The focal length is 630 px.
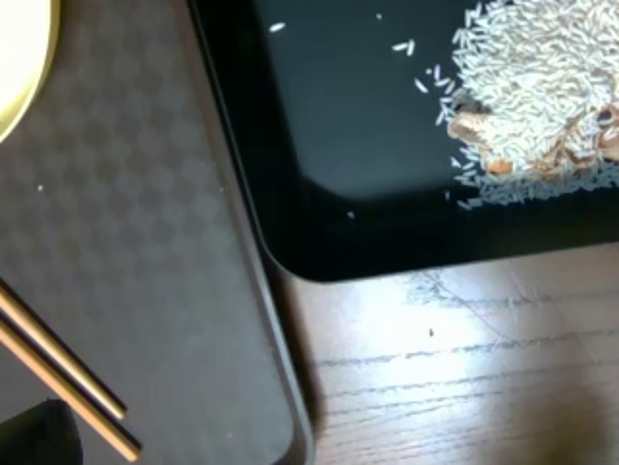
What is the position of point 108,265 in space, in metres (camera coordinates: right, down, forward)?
(-0.101, 0.017, 0.334)

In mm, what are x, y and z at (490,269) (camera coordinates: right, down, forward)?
(85, 17, 287)

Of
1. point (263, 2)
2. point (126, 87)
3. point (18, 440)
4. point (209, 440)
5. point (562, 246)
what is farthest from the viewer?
point (209, 440)

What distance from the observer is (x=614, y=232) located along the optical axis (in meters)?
0.244

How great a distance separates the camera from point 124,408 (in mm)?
366

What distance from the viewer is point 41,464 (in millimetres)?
93

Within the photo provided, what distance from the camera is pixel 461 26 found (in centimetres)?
24.9

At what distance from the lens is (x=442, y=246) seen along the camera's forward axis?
0.271m

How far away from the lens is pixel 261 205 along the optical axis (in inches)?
10.70

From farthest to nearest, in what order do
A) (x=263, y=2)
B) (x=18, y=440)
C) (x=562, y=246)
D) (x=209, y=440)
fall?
1. (x=209, y=440)
2. (x=263, y=2)
3. (x=562, y=246)
4. (x=18, y=440)

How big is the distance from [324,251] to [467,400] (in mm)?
112

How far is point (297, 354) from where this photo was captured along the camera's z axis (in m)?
0.329

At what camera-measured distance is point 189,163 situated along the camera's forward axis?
302 millimetres

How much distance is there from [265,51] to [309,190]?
6.4cm

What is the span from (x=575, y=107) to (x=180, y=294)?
0.691ft

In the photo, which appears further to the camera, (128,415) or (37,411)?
(128,415)

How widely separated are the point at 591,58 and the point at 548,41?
1.8 cm

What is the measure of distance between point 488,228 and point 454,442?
0.415 ft

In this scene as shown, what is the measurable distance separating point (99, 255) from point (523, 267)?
0.696 ft

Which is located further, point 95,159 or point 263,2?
point 95,159

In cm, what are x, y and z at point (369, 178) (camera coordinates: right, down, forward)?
(2.8, -2.4, 28.3)

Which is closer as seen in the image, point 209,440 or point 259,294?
point 259,294

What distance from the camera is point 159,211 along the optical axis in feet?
1.036
